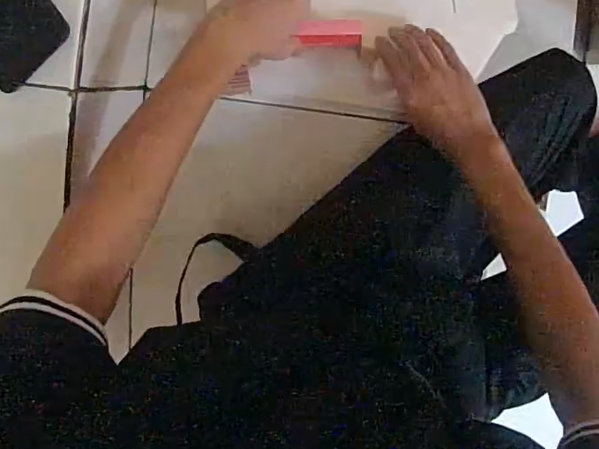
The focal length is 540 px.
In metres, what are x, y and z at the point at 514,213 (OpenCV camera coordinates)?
(0.189, -0.005, 0.452)

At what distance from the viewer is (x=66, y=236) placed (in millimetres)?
350

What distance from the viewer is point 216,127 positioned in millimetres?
597

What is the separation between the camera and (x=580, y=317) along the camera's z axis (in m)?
0.401

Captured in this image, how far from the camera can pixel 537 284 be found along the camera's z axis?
1.408 ft

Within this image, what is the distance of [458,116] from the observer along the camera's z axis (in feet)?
1.632

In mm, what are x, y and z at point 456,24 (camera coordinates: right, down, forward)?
(175, -217, 551)

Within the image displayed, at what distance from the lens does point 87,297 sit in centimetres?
34.5

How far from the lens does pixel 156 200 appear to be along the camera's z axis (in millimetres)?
377

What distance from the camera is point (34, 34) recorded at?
0.373 meters

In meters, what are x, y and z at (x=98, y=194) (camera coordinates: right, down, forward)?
(-0.140, -0.018, 0.360)

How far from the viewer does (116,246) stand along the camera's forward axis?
0.356 m
